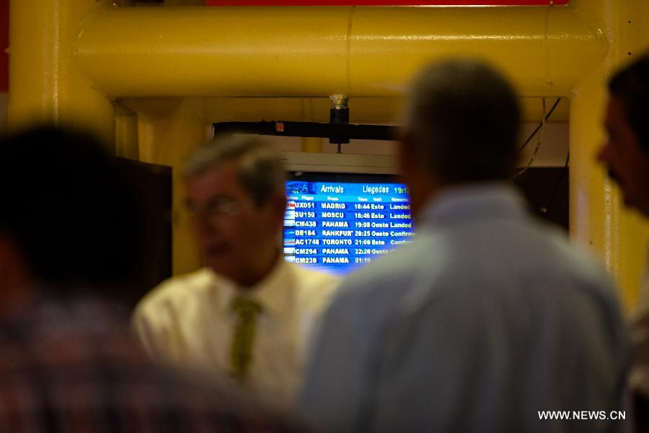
**teleop here, will the blurred man in foreground near (x=237, y=278) fit between the pads at 100 centimetres open? Reply YES or NO.**
YES

**Please estimate the real-world length of the eyeglasses, taking its longest visible dimension. Report lengths in cm.**
My estimate is 15 centimetres.

